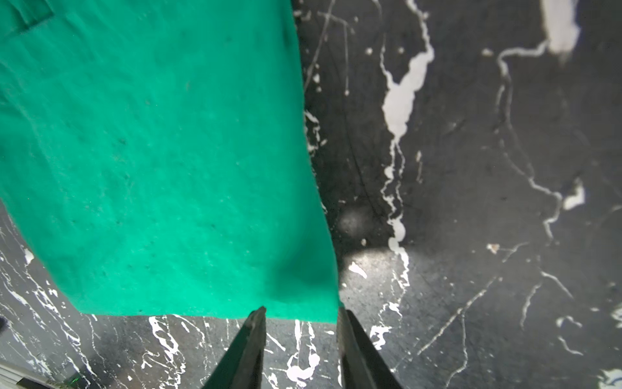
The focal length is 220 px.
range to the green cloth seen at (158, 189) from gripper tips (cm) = 9.9
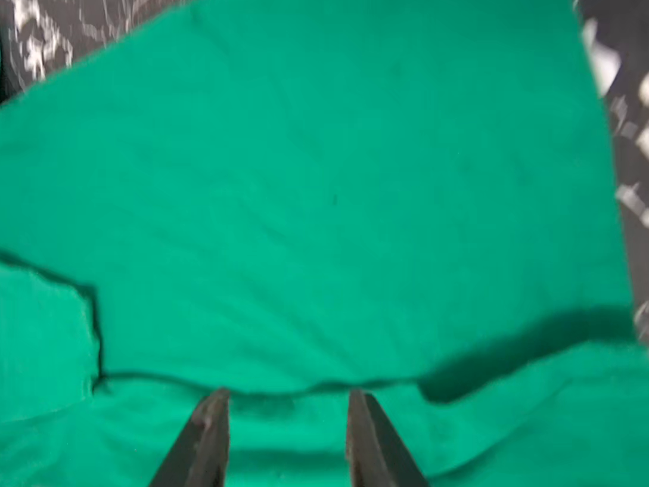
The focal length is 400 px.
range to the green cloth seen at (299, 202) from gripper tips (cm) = 15.8
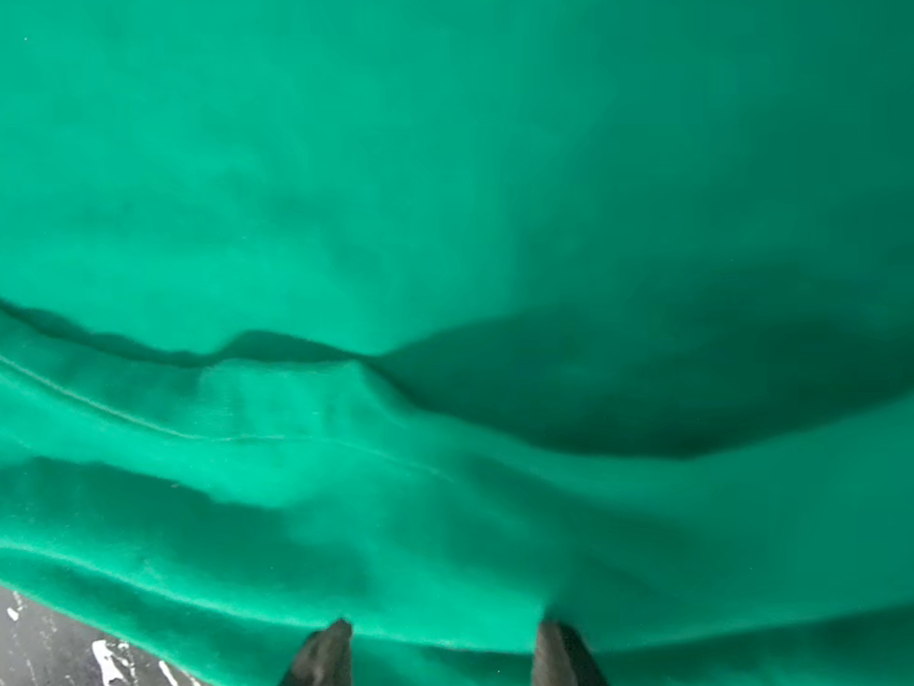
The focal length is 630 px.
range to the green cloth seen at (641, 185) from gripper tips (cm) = 7.1
